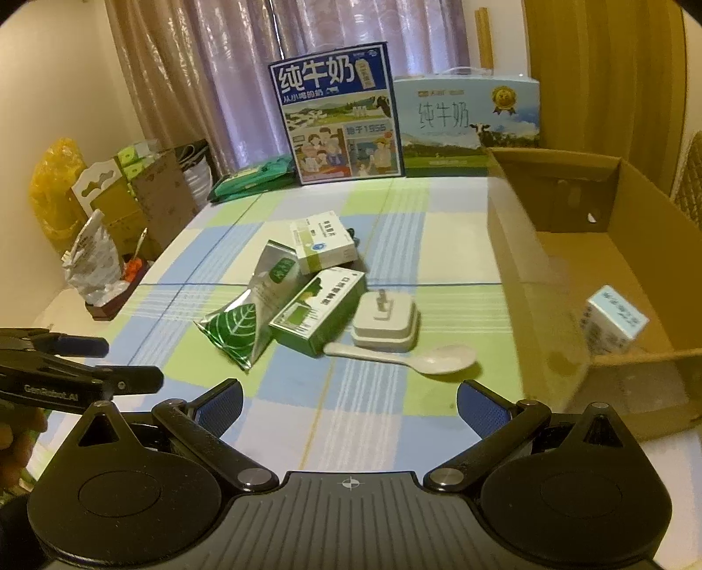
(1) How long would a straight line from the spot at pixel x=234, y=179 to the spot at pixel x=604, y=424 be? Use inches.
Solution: ~29.8 inches
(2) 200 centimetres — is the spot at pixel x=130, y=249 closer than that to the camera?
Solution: yes
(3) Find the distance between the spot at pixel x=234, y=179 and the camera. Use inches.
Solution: ~26.4 inches
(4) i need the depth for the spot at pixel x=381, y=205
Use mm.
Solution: ~549 millimetres
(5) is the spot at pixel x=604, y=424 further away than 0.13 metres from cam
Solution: no
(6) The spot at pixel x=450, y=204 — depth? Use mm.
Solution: ~514 millimetres
